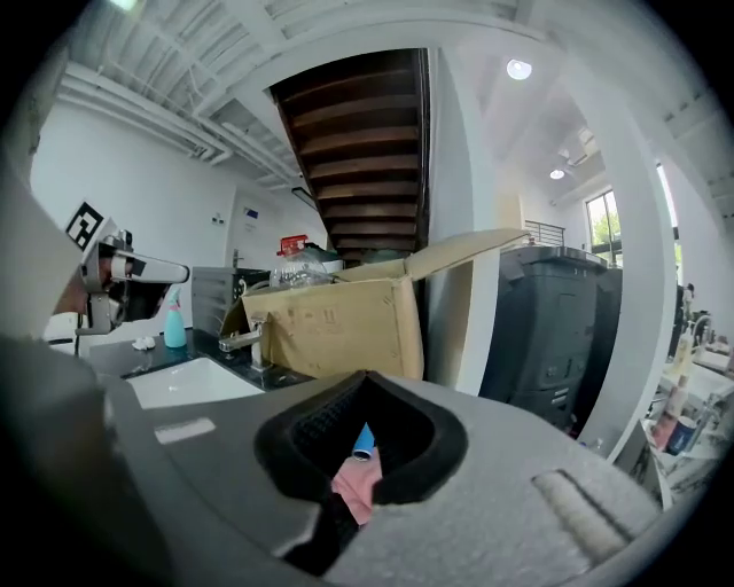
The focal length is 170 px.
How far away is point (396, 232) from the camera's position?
206.4 cm

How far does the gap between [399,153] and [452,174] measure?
89.2cm

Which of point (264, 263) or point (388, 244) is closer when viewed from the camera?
point (388, 244)

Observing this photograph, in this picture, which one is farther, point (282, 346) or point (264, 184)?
point (264, 184)

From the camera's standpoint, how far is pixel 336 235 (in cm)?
234.1

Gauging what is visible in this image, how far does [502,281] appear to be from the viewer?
61.5 centimetres

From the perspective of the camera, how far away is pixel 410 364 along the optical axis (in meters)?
0.363

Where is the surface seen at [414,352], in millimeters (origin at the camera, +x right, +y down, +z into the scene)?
(110, 147, 389)

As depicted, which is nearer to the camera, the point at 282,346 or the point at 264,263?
the point at 282,346

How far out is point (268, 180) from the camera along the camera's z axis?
7.255 feet

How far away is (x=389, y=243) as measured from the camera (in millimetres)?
2301

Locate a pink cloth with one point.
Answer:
[354,491]

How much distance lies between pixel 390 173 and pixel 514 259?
142.4 centimetres

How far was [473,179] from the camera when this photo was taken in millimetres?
496

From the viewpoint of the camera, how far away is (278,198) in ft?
8.740

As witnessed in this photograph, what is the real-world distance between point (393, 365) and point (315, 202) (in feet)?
6.648

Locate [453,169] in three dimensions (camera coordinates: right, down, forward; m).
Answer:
(0.448, -0.634, 0.743)

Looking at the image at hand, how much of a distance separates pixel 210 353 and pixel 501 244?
33.50 inches
